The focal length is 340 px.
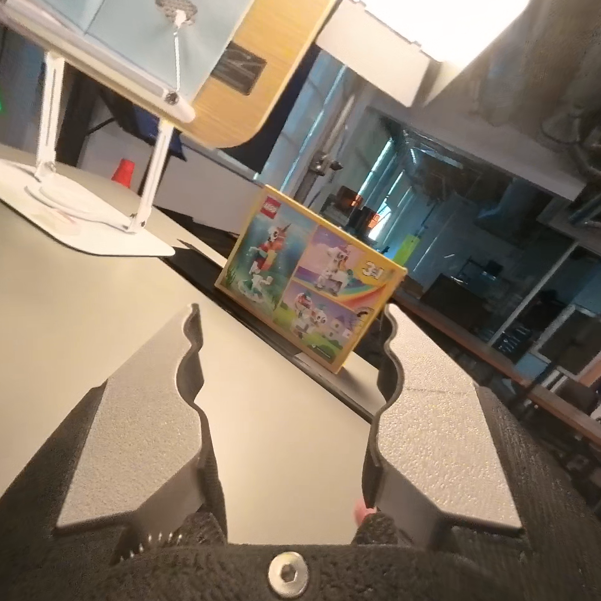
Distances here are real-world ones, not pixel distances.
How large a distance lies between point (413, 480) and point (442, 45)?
66.0cm

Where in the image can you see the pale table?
(14, 346)

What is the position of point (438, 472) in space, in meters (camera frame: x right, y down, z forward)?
(0.027, 0.035, 0.066)

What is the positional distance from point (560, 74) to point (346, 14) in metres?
4.124

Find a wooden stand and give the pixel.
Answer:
[281,35]

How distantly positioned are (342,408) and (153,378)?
273 mm

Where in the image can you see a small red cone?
(124, 174)

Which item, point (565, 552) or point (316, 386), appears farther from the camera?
point (316, 386)

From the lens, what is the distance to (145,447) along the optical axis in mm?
70

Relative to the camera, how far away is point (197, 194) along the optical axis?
397.1 cm

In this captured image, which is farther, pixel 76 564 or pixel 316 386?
pixel 316 386

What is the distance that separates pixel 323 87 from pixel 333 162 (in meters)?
4.834

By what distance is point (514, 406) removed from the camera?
191.9 cm

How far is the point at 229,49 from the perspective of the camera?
0.376m

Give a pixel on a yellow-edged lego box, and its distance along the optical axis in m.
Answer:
(307, 284), 0.406 m

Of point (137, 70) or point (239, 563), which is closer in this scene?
point (239, 563)

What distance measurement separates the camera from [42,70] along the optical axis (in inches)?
80.29

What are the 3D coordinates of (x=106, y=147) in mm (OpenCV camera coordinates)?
(-1507, -1153, 2772)

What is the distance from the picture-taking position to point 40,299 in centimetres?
24.1

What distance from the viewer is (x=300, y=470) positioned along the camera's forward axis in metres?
0.222

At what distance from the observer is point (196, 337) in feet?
0.414
